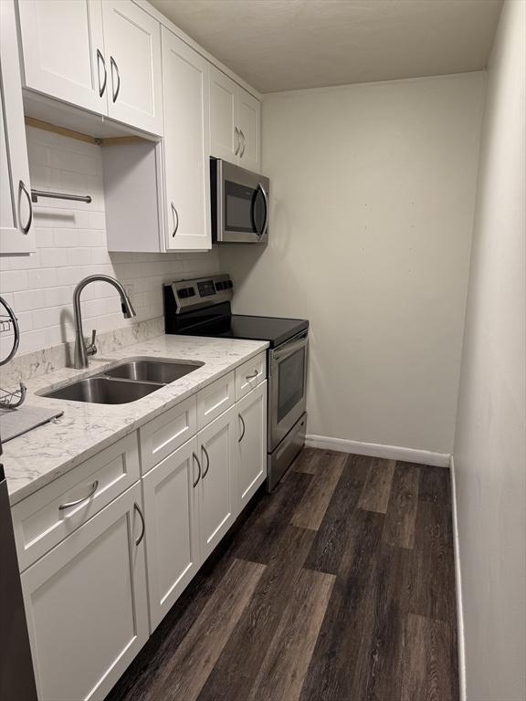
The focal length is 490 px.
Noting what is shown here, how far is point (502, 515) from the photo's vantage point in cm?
107

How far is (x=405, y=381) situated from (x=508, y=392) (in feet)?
6.83

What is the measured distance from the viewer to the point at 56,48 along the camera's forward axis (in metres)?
1.50

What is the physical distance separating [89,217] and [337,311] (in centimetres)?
168

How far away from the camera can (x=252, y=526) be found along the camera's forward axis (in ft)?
8.27

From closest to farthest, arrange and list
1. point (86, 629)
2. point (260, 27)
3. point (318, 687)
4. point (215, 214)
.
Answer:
point (86, 629)
point (318, 687)
point (260, 27)
point (215, 214)

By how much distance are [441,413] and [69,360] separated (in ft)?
7.37

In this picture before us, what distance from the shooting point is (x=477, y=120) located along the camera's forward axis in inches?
107

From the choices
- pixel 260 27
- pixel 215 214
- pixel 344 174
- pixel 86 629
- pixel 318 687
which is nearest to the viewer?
pixel 86 629

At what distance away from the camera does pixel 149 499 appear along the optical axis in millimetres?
1592

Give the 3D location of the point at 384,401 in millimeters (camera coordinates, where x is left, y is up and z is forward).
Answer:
(-807, -336, 3236)

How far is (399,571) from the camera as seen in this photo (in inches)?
86.0

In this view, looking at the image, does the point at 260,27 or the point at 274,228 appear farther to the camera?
the point at 274,228

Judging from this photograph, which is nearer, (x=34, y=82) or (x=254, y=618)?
(x=34, y=82)

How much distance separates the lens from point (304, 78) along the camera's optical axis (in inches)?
111

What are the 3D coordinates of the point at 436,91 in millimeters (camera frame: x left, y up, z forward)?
(-981, 1467, 2770)

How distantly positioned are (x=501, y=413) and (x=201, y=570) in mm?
1543

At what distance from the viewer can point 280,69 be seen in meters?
2.67

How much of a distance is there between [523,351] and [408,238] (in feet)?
7.12

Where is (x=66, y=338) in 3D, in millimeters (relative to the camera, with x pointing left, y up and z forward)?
(833, 52, 2068)

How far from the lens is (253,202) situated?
295 centimetres

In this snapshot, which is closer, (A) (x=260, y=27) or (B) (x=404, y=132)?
(A) (x=260, y=27)

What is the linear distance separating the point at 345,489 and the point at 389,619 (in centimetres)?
101
